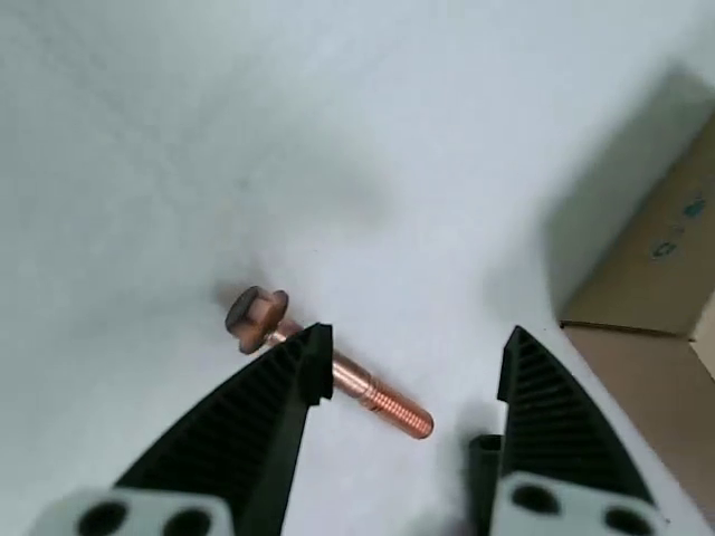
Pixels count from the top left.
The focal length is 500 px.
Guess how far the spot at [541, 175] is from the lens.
194mm or so.

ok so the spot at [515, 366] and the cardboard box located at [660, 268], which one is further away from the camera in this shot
Farther: the cardboard box located at [660, 268]

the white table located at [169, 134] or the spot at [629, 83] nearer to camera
It looks like the white table located at [169, 134] is nearer.

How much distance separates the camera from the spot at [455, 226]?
Depth: 179mm.

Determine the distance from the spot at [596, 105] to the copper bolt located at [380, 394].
It's about 147mm.

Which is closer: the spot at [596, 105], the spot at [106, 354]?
The spot at [106, 354] sits closer.

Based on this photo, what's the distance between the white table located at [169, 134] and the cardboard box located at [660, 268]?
Somewhere around 164mm.

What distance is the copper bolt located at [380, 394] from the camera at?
Estimated at 155mm.

